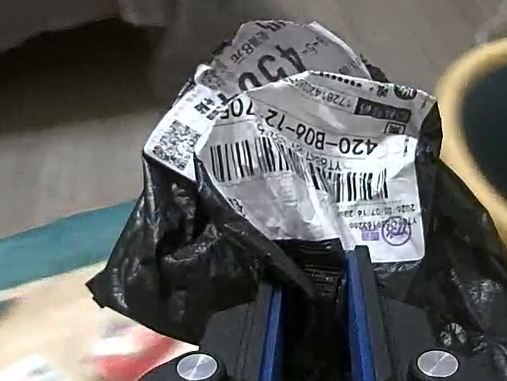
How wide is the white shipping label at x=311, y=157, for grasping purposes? about 0.056 m
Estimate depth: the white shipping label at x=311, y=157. about 0.135 m
